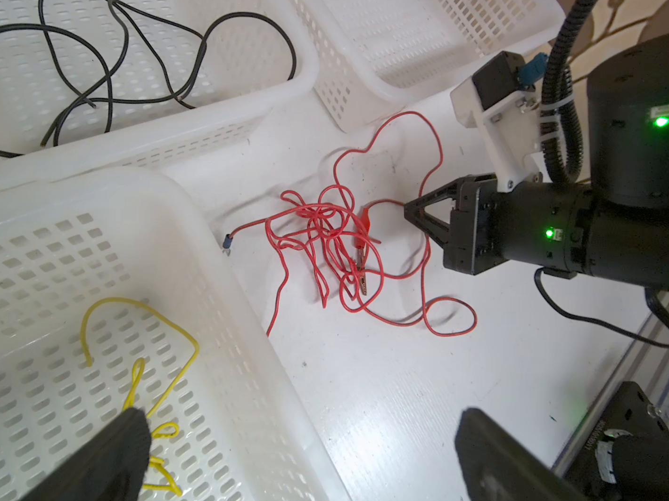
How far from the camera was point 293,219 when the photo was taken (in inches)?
12.33

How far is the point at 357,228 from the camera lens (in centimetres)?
33.6

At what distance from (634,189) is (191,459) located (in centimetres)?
30.8

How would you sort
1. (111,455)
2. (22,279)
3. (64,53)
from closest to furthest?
(111,455) → (22,279) → (64,53)

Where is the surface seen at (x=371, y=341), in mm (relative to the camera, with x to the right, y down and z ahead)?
(33, 81, 308)

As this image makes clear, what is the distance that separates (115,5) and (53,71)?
0.311 feet

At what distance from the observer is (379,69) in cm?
41.8

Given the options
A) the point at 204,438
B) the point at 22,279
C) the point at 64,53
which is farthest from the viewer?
the point at 64,53

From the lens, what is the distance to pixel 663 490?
31.0cm

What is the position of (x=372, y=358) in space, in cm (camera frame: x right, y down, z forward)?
(3.4, 9.5, 30.3)

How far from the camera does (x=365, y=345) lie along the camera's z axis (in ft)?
0.999

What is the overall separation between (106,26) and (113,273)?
0.799ft

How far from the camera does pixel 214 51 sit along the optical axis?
0.314 meters

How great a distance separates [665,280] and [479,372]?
19.4cm

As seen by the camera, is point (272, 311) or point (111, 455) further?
point (272, 311)

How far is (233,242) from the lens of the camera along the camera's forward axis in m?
0.282

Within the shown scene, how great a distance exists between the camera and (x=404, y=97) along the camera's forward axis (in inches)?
10.56

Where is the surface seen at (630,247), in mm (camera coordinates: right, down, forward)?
(161, -1, 189)

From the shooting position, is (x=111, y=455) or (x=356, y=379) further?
(x=356, y=379)

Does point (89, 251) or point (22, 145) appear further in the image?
point (22, 145)

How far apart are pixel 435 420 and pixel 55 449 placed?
30.3cm

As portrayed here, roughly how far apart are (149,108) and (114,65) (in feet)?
0.170

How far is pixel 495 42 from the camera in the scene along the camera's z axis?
470 mm
